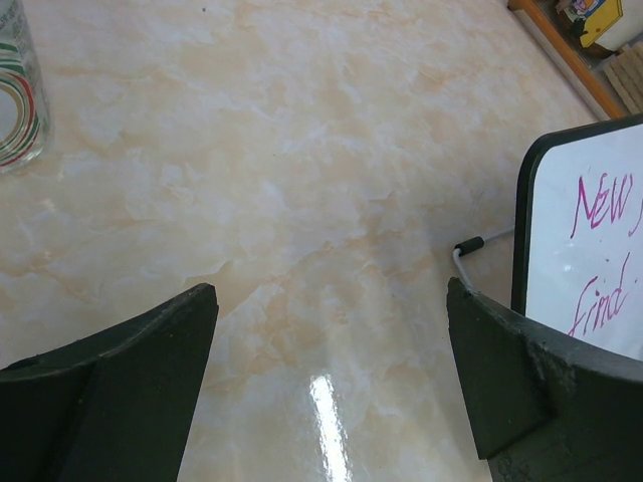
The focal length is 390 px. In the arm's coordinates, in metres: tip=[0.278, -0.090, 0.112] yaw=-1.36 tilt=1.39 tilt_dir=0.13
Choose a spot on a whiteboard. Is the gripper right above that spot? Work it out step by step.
Whiteboard: pixel (579, 206)
Going straight down, the gripper lands at: (263, 347)
Offset right in the image: about 0.127 m
Offset up in the image: about 0.057 m
Image right, in the arm's axes = (cos(yaw), sin(yaw)) = (cos(-1.36), sin(-1.36)) = (0.209, -0.978)
Image up, in the arm's axes = (-sin(yaw), cos(yaw)) = (0.978, 0.209)
Move = offset right * image right + offset up * image up = 0.127 * (0.209, -0.978) + 0.057 * (0.978, 0.209) = (0.082, -0.112) m
Goal = tip + move = (0.278, -0.090) + (0.082, -0.112) = (0.360, -0.202) m
Length of the move = sqrt(0.082^2 + (-0.112)^2) = 0.139 m
Lined up (within 0.02 m)? 0.139 >= 0.02, so no
